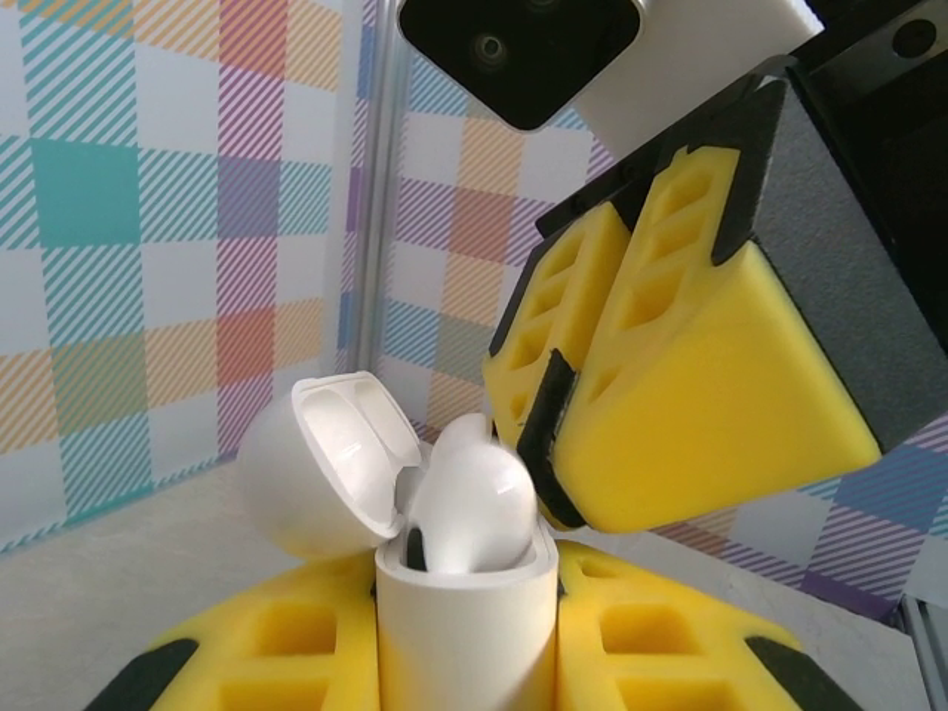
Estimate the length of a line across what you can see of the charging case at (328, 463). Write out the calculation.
Real span ≈ 2.1 cm
Endpoints: (317, 379), (341, 555)
Span in the image = √((341 − 317)² + (555 − 379)²) = 178 px
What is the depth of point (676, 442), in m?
0.073
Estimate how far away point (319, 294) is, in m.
0.802
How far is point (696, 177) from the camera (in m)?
0.094
